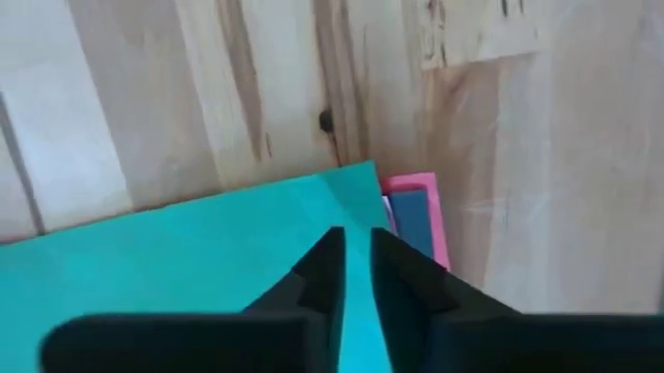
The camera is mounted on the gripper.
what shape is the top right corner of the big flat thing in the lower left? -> it's a sharp, roughly square corner.
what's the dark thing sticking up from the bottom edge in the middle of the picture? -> it's the black two-fingered gripper.
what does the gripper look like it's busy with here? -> handling a flat sheet on a table
Estimate how far from the lens the blue sheet located at (412, 220) is. [centimeters] Number only. -> 13.2
